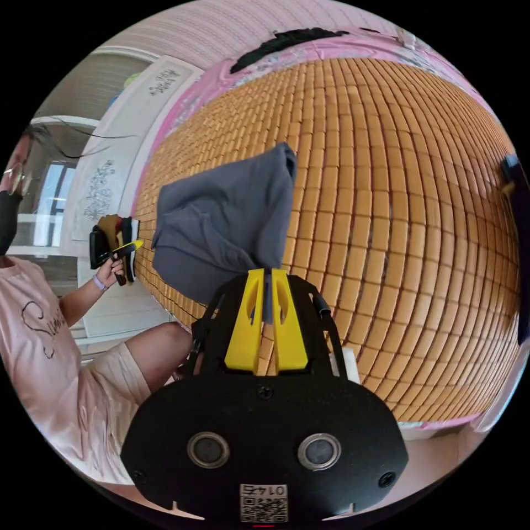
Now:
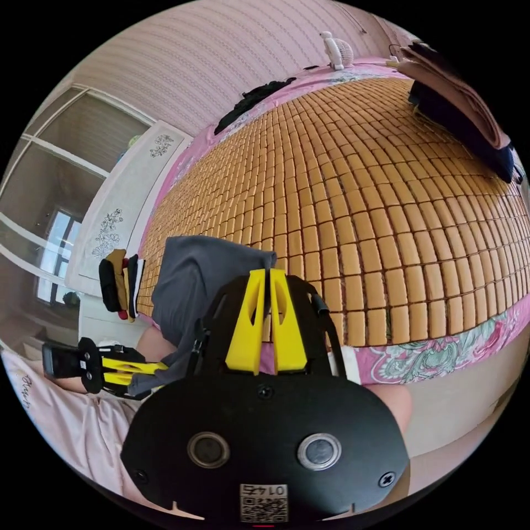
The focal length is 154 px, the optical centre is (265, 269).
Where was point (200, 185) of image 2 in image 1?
[202, 149]
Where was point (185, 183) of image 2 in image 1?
[186, 133]
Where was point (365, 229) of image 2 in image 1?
[379, 339]
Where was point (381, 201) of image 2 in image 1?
[412, 316]
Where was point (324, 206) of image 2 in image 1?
[355, 289]
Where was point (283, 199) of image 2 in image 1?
[310, 243]
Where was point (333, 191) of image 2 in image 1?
[373, 273]
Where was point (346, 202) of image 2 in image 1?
[380, 298]
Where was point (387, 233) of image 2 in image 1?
[394, 351]
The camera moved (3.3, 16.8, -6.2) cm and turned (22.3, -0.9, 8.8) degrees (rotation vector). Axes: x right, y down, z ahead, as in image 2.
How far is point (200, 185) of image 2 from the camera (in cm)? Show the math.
Match in image 1: (202, 149)
Lens distortion: too large to triangulate
Estimated depth ≈ 54.6 cm
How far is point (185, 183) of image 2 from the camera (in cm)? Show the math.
Match in image 1: (186, 133)
Lens distortion: too large to triangulate
Estimated depth ≈ 72.5 cm
